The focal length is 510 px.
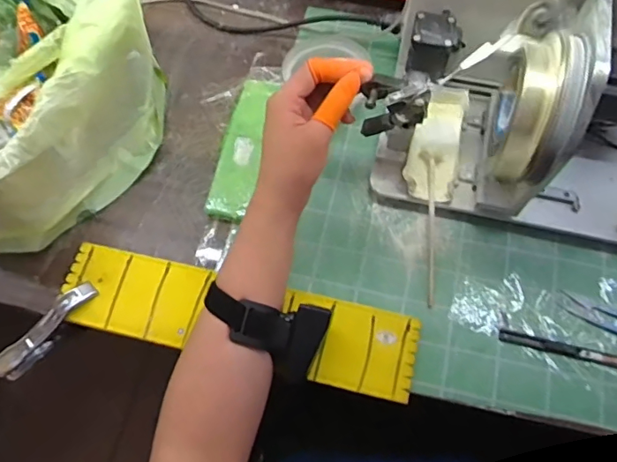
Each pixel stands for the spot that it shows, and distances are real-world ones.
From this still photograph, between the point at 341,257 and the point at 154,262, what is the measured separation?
0.191m

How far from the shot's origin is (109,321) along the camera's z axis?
0.494m

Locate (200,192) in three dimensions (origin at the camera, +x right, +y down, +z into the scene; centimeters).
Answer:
(-11.7, -4.2, 55.5)

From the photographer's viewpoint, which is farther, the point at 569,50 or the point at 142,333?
the point at 142,333

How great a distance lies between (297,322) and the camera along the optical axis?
44.4cm

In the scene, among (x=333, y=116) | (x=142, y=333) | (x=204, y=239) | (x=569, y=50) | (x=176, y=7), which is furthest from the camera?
(x=176, y=7)

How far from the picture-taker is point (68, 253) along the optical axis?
1.754 ft

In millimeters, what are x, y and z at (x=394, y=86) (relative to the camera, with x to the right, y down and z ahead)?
(76, -129, 450)

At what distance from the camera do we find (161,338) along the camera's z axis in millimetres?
484

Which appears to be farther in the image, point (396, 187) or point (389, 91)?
point (396, 187)

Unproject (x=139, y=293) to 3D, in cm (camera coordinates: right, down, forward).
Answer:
(-16.8, 6.2, 50.6)

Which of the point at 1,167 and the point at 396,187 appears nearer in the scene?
the point at 1,167

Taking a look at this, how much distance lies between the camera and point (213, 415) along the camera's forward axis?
0.397 m

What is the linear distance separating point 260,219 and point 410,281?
0.174m

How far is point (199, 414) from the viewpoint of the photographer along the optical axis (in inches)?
15.50

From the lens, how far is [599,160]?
0.537 metres

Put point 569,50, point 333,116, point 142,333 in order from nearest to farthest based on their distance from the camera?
point 569,50
point 333,116
point 142,333

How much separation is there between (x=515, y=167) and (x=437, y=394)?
21.8 cm

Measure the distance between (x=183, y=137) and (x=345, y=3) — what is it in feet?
0.930

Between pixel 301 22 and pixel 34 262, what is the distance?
1.405ft

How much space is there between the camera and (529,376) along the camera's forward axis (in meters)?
0.475

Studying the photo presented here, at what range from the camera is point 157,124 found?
0.582 m

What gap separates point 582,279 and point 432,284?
0.152m
